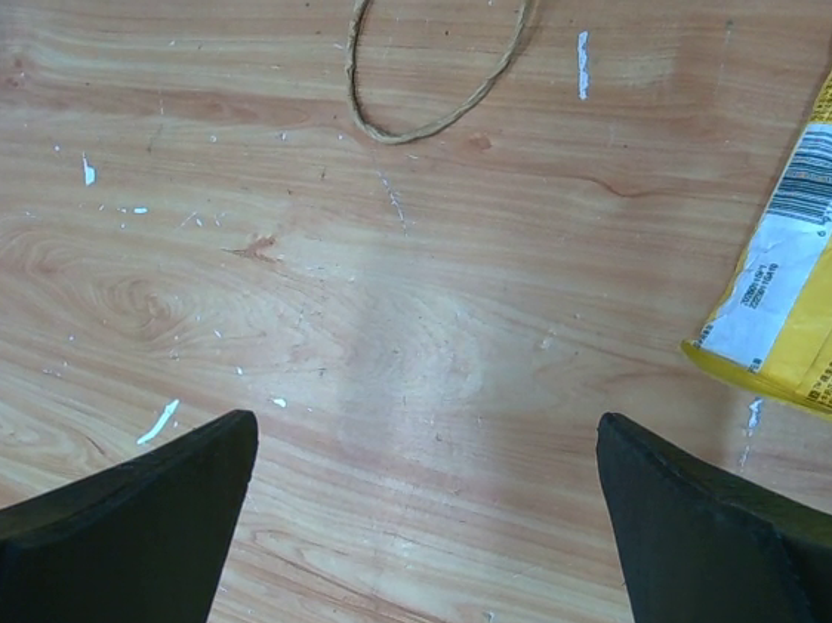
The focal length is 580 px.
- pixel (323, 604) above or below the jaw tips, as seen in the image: Below
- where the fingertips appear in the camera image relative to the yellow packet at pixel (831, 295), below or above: Below
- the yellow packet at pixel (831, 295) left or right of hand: Right
